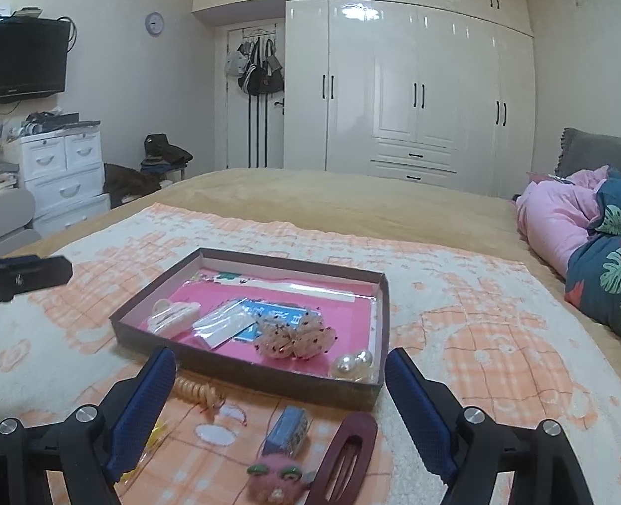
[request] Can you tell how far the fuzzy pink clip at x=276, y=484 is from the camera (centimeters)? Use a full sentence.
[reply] The range from the camera to the fuzzy pink clip at x=276, y=484 is 15.7 centimeters.
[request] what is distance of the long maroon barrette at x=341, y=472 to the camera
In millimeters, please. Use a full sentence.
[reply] From the viewpoint of this photo, the long maroon barrette at x=341, y=472 is 176 millimeters away.
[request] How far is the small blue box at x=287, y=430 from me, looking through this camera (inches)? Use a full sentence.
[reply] Seen from the camera, the small blue box at x=287, y=430 lies at a depth of 7.8 inches.
